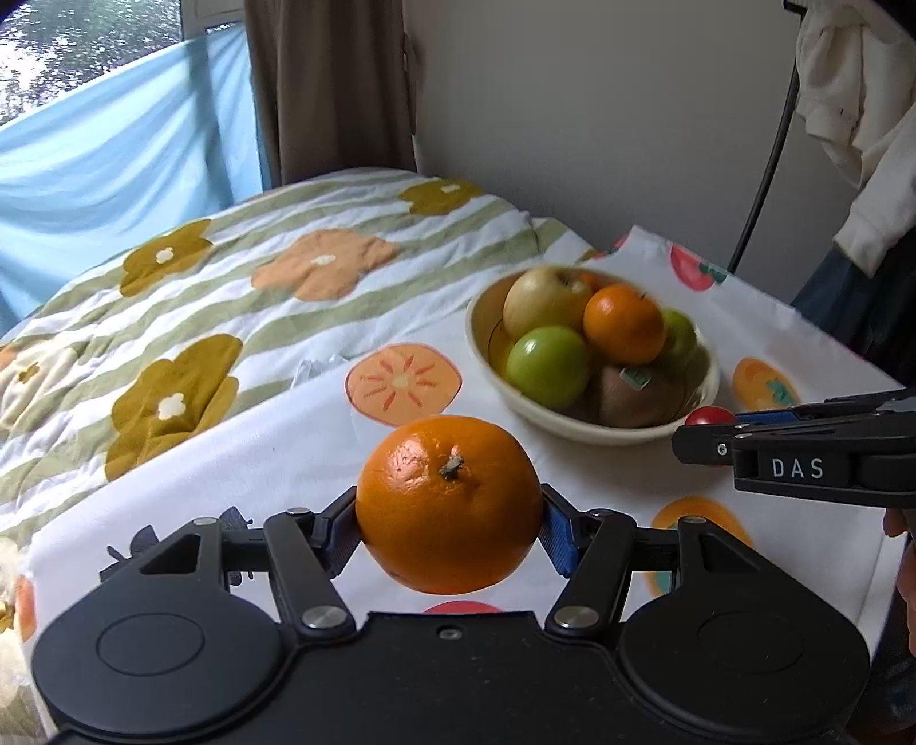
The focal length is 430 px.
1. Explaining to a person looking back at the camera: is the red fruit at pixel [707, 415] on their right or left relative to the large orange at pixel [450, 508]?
Left
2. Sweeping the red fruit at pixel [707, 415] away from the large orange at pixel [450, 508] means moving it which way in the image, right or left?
Right
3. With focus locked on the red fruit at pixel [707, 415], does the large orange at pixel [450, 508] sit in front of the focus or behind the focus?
In front of the focus
